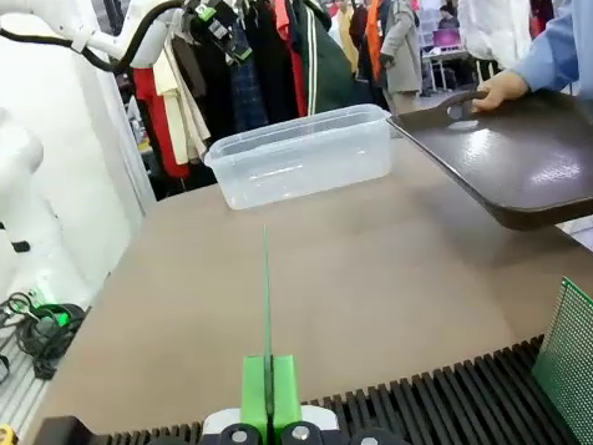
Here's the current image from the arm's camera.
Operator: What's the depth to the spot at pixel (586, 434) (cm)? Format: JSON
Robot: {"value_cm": 19.7}
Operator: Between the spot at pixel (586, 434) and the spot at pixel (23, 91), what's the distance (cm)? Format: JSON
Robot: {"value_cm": 210.3}
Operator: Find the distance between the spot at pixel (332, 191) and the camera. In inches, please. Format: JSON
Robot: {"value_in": 30.0}
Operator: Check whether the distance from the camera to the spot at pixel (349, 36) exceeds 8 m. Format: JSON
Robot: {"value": false}
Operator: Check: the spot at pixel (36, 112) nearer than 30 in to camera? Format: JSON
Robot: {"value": false}
